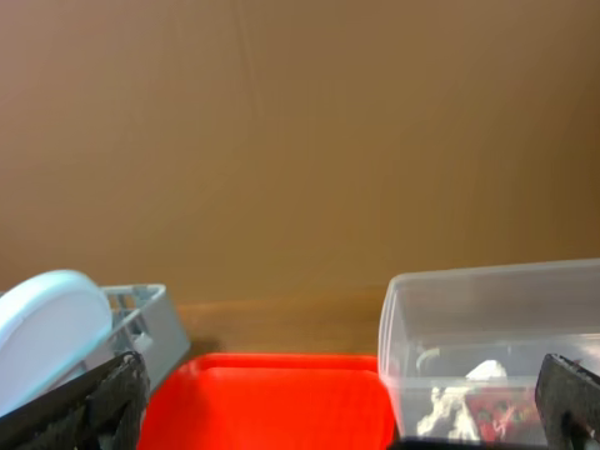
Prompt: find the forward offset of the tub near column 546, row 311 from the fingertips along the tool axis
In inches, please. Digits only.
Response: 12.1

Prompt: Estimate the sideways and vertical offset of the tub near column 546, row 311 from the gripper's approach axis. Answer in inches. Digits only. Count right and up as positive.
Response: [9.1, -8.3]

